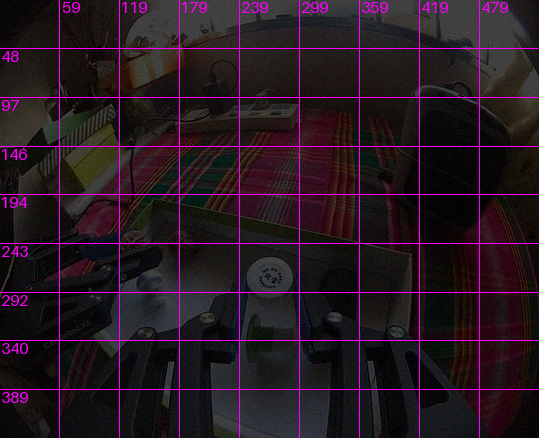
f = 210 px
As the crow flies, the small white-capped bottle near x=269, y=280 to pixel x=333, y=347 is 54 mm.
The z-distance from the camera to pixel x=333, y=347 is 66 mm.
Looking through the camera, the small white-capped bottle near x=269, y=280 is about 112 mm away.
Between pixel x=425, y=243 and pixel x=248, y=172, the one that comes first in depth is pixel x=425, y=243.
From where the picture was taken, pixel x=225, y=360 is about 65 mm away.
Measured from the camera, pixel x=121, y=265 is 111 mm away.
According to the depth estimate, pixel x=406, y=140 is 143 mm from the camera.
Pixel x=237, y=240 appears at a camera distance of 186 mm.
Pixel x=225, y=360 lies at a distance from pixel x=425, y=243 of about 195 mm.
